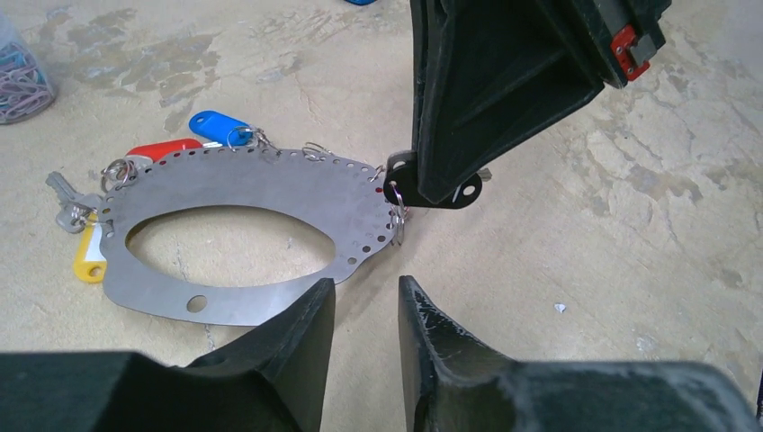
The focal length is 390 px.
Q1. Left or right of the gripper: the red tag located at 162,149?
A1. For the red tag located at 162,149, it's left.

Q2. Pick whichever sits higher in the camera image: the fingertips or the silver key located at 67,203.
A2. The silver key located at 67,203 is higher in the camera image.

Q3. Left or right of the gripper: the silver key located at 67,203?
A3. For the silver key located at 67,203, it's left.

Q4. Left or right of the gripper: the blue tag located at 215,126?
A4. For the blue tag located at 215,126, it's left.

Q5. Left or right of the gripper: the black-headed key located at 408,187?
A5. For the black-headed key located at 408,187, it's right.

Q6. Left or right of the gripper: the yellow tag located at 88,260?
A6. For the yellow tag located at 88,260, it's left.

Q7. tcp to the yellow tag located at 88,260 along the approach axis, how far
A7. 41 mm along the approach axis.

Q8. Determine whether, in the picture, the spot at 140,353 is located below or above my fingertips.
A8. In the picture, the spot at 140,353 is below the fingertips.

